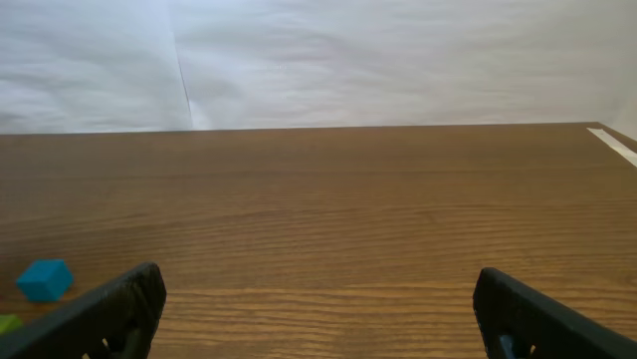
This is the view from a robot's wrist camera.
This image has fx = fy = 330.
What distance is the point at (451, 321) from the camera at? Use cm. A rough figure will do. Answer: approximately 28 centimeters
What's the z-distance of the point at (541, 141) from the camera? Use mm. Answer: approximately 579 millimeters
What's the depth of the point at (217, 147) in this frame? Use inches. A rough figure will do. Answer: approximately 23 inches
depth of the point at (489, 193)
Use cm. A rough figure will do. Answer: approximately 44 centimeters
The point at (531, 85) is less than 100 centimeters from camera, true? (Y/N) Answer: Y
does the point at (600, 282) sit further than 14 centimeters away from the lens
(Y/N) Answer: Y
